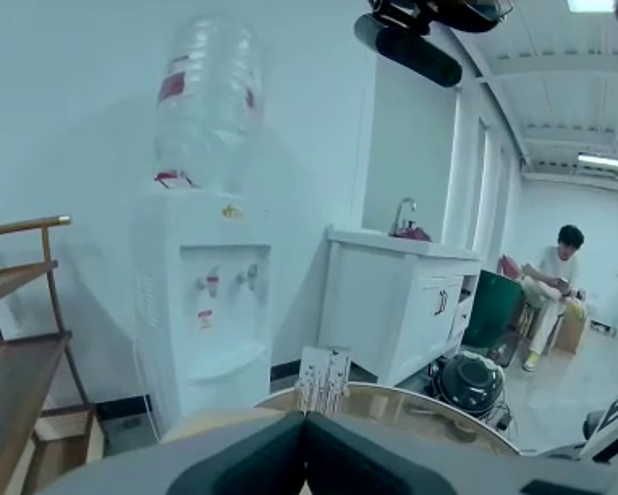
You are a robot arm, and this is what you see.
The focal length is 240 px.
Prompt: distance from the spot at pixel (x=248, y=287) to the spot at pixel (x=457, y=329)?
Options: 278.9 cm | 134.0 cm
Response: 134.0 cm

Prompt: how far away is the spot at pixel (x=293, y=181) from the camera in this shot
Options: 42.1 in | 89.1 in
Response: 42.1 in

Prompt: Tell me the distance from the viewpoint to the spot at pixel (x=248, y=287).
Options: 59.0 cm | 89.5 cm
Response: 59.0 cm

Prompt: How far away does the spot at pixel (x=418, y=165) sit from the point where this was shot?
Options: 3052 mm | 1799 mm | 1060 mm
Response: 1799 mm

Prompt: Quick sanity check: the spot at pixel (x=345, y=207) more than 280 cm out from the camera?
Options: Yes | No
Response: No

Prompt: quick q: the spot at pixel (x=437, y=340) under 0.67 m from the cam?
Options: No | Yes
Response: No

